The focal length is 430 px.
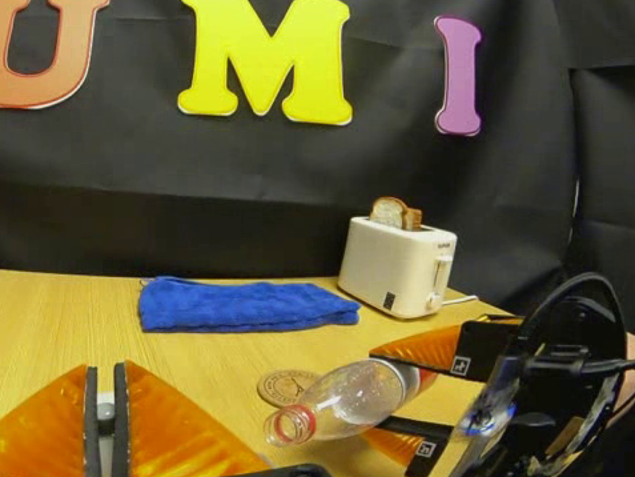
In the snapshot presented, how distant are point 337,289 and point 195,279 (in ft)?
0.864

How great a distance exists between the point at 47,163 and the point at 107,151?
0.102 m

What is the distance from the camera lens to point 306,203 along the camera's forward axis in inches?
29.69

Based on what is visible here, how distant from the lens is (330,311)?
24.41 inches

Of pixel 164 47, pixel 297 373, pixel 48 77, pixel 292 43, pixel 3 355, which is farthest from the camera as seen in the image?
pixel 292 43

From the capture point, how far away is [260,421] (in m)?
0.358

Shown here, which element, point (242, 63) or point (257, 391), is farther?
point (242, 63)

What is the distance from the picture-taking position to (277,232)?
0.746 meters

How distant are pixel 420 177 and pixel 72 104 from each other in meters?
0.679

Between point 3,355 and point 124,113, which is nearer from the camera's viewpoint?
point 3,355

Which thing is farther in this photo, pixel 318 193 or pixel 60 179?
pixel 318 193

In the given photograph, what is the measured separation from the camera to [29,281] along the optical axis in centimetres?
52.4

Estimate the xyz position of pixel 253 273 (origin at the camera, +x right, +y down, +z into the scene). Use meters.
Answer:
(-0.114, 0.071, 0.755)

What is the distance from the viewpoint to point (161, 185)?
24.91 inches

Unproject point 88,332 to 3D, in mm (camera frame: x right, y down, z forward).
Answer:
(-258, 135, 435)

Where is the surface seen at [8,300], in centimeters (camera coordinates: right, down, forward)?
(-39.5, 10.9, 44.3)

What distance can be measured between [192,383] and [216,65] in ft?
1.840

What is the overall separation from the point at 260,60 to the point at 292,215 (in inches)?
12.20

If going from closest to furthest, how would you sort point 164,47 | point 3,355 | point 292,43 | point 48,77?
point 3,355
point 48,77
point 164,47
point 292,43

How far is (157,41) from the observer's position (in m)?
0.606

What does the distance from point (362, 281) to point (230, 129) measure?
1.210 ft

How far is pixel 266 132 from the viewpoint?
702 millimetres

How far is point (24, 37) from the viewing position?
50.8 centimetres
